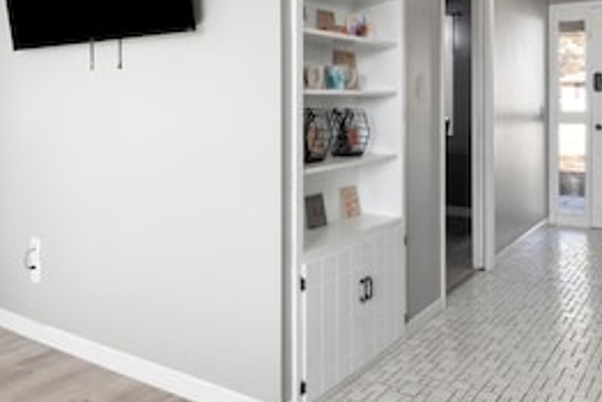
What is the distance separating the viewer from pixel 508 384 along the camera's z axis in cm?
303

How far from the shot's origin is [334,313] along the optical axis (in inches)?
113

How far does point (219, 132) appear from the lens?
8.69 feet

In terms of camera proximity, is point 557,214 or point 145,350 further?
point 557,214

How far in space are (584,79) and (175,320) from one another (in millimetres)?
4685

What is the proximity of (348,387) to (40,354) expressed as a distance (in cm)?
151

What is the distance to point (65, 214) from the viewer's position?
3.29 metres

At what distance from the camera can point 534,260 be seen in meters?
5.09

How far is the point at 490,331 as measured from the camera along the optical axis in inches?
144

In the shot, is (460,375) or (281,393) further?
(460,375)

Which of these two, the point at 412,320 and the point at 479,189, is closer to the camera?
the point at 412,320

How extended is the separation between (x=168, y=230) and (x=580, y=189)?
15.2ft

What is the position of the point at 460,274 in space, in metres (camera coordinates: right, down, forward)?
(1.09, 0.47, 4.73)

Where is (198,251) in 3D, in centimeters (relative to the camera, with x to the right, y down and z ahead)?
(-43, 19, 279)

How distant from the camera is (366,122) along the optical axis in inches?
132

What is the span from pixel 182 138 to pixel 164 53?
383 mm

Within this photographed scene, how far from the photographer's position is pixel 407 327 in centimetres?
360

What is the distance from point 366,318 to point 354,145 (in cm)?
80

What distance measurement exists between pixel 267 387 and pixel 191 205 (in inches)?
30.0

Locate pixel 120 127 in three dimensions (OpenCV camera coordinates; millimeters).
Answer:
(-832, -347, 2980)

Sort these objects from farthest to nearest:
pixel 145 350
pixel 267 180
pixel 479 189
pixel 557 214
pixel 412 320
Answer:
pixel 557 214, pixel 479 189, pixel 412 320, pixel 145 350, pixel 267 180

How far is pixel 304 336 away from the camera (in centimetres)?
269

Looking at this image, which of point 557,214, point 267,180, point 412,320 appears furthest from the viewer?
point 557,214
